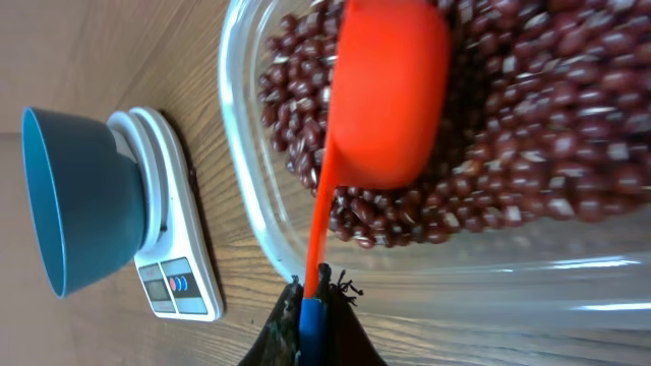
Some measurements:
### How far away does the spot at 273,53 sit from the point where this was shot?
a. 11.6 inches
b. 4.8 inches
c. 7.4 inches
b. 4.8 inches

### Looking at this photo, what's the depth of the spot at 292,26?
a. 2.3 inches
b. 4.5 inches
b. 4.5 inches

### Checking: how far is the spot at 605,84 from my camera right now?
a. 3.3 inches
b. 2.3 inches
a. 3.3 inches

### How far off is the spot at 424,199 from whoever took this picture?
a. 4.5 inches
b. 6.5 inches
a. 4.5 inches

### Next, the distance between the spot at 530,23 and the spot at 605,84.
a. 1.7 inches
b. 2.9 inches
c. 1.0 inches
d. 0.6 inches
c. 1.0 inches

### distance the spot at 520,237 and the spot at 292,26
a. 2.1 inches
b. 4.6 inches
b. 4.6 inches

